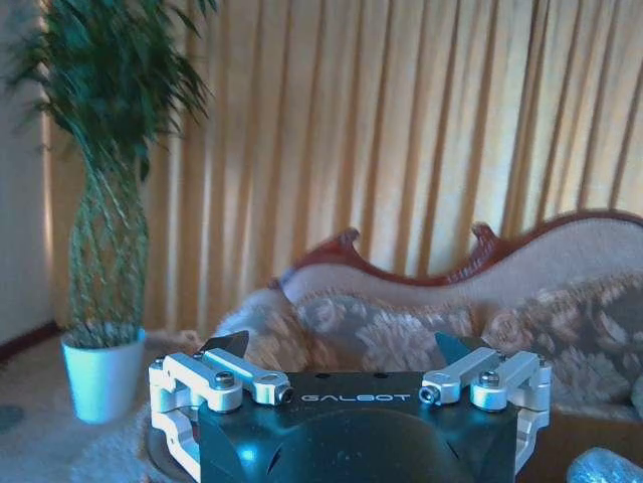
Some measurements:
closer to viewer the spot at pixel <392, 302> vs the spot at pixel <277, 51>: the spot at pixel <392, 302>
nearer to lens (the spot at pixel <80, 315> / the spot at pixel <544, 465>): the spot at pixel <544, 465>
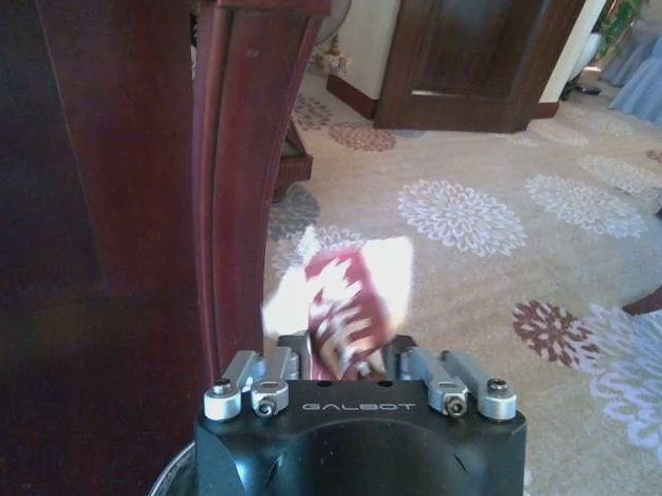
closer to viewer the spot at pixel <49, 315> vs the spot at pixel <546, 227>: the spot at pixel <49, 315>
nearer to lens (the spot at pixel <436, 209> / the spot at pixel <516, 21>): the spot at pixel <436, 209>
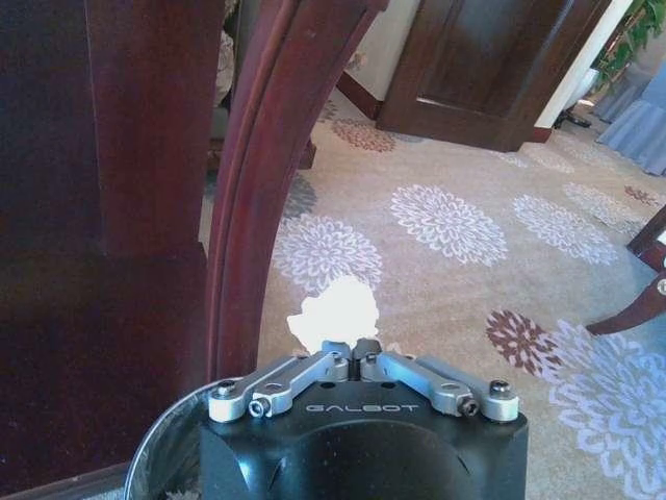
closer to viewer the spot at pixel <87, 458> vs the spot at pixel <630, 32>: the spot at pixel <87, 458>
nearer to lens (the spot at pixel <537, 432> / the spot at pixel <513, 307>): the spot at pixel <537, 432>
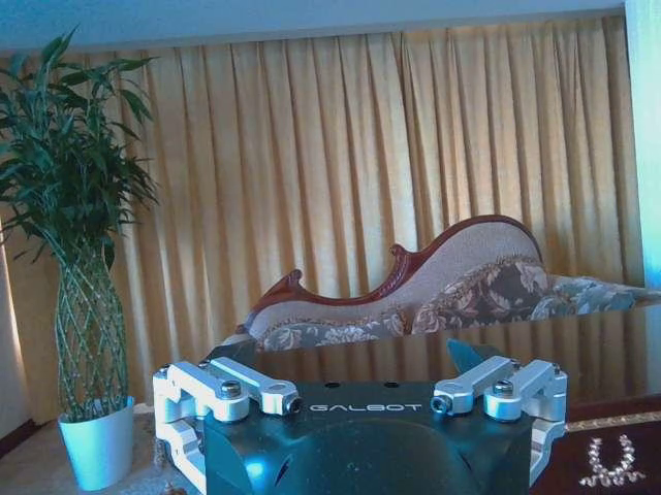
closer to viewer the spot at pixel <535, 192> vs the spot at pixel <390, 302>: the spot at pixel <390, 302>
